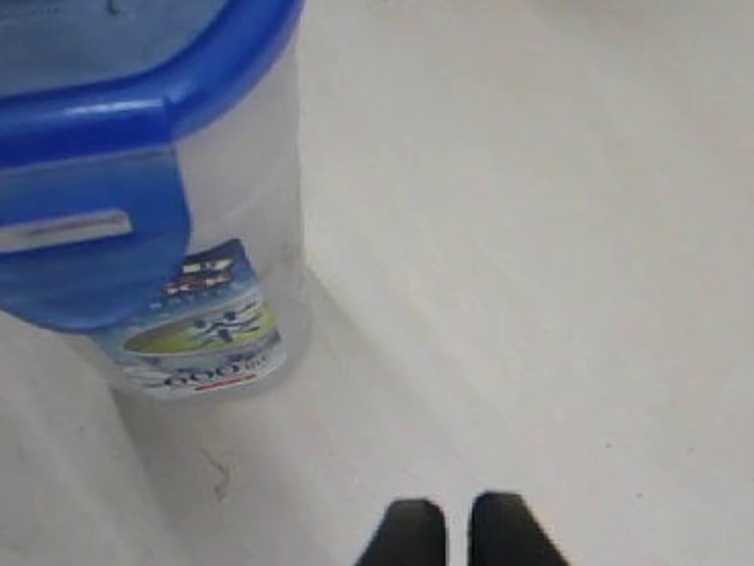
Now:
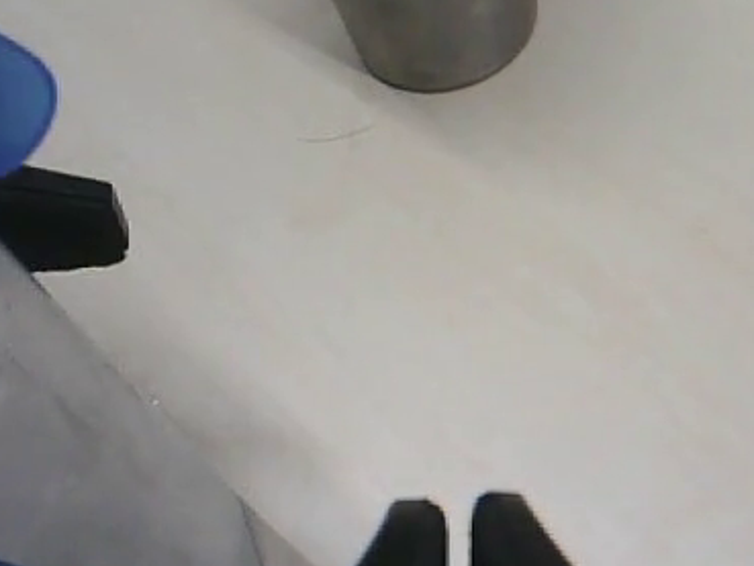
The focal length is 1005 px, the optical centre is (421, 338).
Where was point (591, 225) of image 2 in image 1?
[626, 96]
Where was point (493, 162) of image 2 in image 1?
[558, 14]
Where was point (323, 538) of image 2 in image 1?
[362, 293]
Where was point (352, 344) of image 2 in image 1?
[410, 140]
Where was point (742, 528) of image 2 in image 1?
[682, 363]
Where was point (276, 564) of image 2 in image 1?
[320, 304]
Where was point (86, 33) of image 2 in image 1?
out of view
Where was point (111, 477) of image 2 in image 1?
[298, 212]
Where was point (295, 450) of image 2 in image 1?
[348, 217]
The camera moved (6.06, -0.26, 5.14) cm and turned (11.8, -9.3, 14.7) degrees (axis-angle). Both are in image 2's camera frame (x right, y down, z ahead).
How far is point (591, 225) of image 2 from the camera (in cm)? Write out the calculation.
Match in image 1: (626, 96)
Lens distortion: small
Corrected for the turn = (626, 96) rotated by (-11.8, 9.3, -14.7) degrees = (748, 235)
Shift in x = 748 - 591 = 157 px
Pixels from centre = 748 - 421 = 327 px
Depth = (focal length · move right - pixels from centre · move ahead) / shift = (1005 · 6.06 - 327 · 5.14) / 157 = (6090.3 - 1680.78) / 157 = 4409.52 / 157 = 28.1 cm
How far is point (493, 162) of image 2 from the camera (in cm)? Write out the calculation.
Match in image 1: (558, 14)
Lens distortion: small
Corrected for the turn = (558, 14) rotated by (-11.8, 9.3, -14.7) degrees = (657, 179)
Shift in x = 657 - 493 = 164 px
Pixels from centre = 657 - 421 = 236 px
Depth = (focal length · move right - pixels from centre · move ahead) / shift = (1005 · 6.06 - 236 · 5.14) / 164 = (6090.3 - 1213.04) / 164 = 4877.26 / 164 = 29.7 cm
